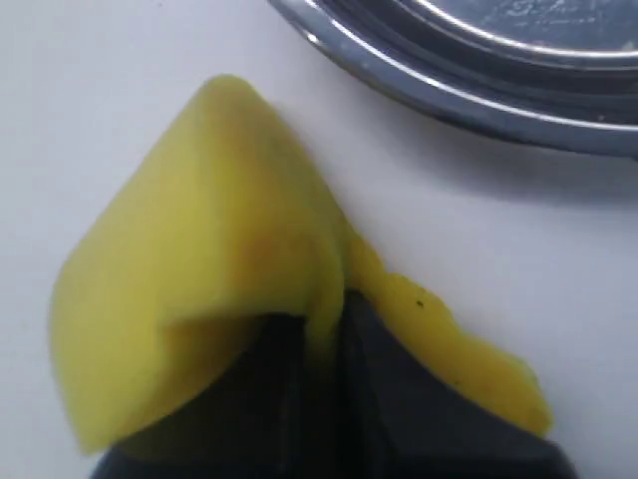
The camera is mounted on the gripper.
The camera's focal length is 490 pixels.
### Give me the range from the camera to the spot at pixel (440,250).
15.7 centimetres

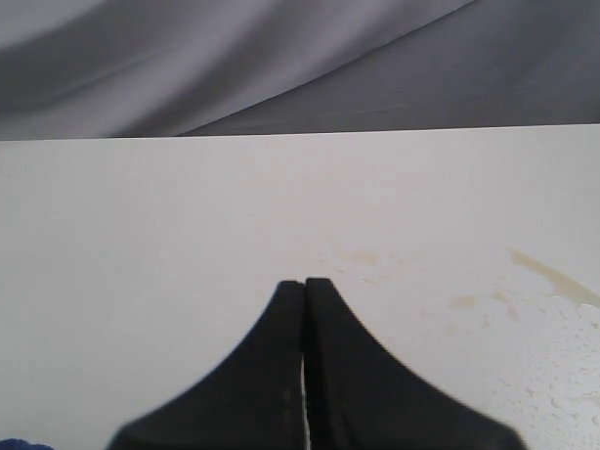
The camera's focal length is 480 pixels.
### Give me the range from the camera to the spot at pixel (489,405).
31.2 centimetres

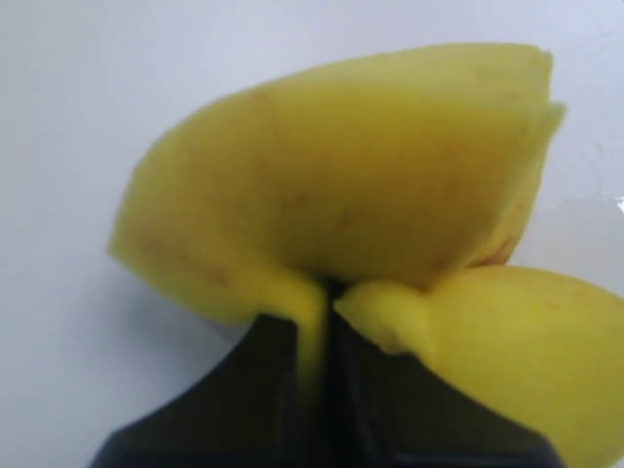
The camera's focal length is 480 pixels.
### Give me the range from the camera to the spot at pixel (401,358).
8.1 centimetres

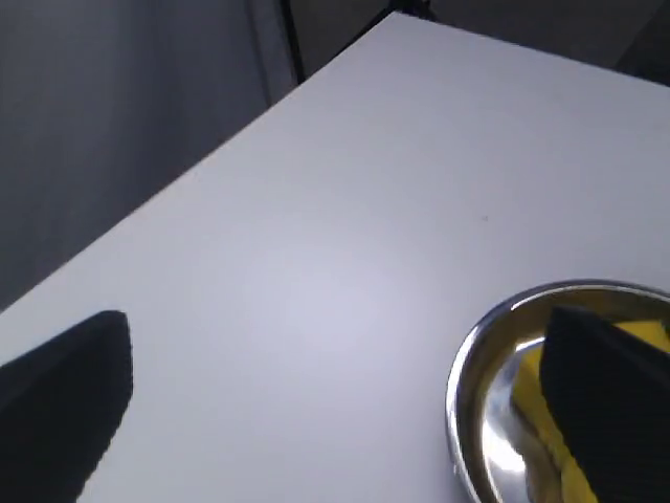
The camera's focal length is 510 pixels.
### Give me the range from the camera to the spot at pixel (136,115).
120.4 centimetres

